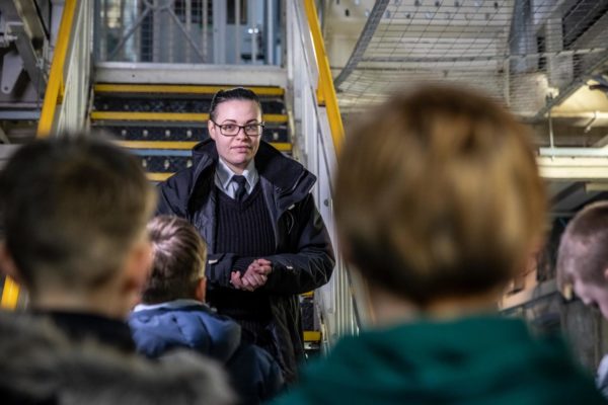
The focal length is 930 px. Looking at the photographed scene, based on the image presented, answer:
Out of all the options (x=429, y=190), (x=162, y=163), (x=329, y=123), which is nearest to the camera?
(x=429, y=190)

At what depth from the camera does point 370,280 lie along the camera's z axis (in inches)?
46.0

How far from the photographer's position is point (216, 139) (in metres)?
3.70

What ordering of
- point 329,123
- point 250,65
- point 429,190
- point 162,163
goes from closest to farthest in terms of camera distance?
1. point 429,190
2. point 329,123
3. point 162,163
4. point 250,65

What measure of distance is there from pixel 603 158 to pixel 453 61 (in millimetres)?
2115

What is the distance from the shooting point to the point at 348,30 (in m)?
8.29

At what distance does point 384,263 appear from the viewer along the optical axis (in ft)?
3.65

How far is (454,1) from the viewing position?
6871 mm

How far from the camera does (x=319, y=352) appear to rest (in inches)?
195

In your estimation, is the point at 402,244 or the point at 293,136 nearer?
the point at 402,244

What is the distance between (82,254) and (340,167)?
1.53 ft

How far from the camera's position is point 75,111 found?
6.09m

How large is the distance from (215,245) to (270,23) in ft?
18.7

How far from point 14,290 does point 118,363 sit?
2.50 metres

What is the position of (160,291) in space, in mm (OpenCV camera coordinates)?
(-354, 219, 2305)

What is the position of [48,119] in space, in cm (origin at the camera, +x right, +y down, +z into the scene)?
(-127, -41, 464)

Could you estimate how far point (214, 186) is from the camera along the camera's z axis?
3590 mm

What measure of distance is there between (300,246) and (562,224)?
25.5 feet

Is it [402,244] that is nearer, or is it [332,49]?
[402,244]

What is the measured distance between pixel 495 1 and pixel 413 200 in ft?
19.8

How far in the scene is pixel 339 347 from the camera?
1.16m

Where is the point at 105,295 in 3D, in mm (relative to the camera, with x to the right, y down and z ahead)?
(-313, 147, 1477)

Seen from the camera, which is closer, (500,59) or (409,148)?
(409,148)
